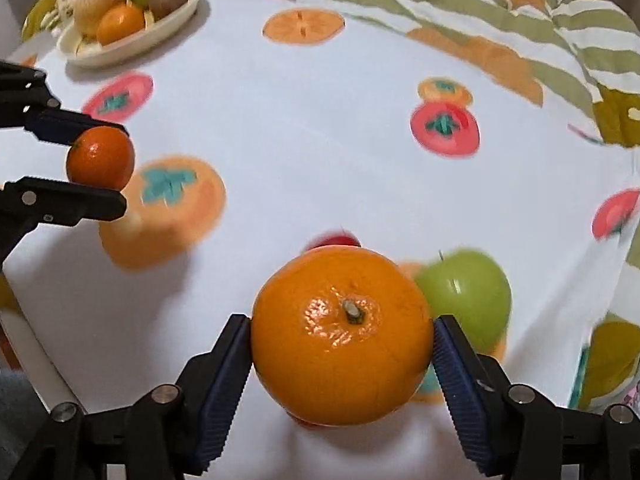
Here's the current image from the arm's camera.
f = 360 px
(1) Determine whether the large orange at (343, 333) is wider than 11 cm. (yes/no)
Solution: No
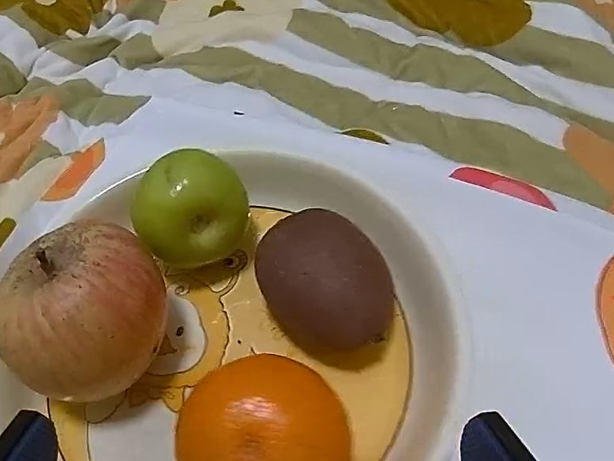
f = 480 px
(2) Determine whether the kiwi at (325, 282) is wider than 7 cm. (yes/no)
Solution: No
